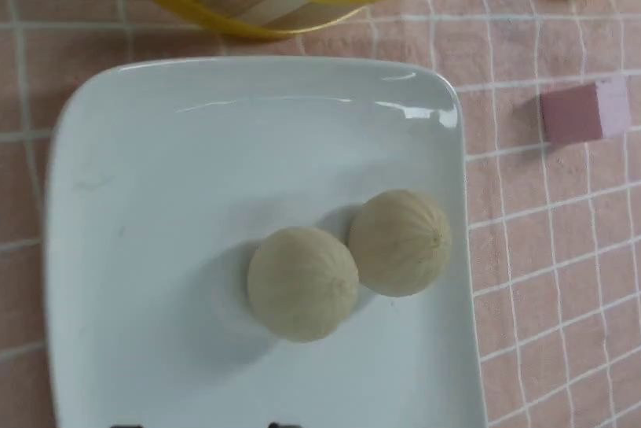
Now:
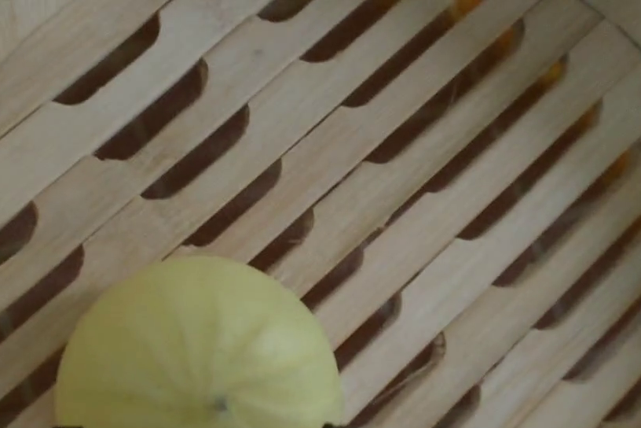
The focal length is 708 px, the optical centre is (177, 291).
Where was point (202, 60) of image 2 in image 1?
out of view
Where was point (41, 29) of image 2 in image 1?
out of view
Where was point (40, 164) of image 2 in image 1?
out of view
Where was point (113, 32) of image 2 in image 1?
out of view
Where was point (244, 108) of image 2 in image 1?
out of view
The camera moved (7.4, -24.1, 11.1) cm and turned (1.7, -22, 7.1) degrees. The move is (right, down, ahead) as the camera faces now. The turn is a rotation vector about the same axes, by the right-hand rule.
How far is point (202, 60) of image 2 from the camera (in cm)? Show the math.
Match in image 1: out of view, so can't triangulate
Depth by eye ≈ 17.0 cm
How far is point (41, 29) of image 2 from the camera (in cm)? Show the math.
Match in image 1: out of view, so can't triangulate
Depth by eye ≈ 16.4 cm
